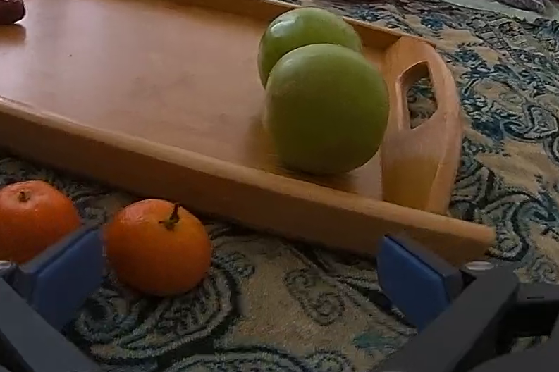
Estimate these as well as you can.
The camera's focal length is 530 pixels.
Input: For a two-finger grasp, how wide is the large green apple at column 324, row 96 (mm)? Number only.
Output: 53
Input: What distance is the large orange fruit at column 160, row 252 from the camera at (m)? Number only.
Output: 0.165
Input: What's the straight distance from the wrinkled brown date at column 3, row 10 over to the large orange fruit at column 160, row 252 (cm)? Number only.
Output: 24.9
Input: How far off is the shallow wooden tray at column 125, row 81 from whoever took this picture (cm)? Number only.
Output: 29.8
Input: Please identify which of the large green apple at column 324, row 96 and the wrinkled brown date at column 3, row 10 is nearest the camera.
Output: large green apple
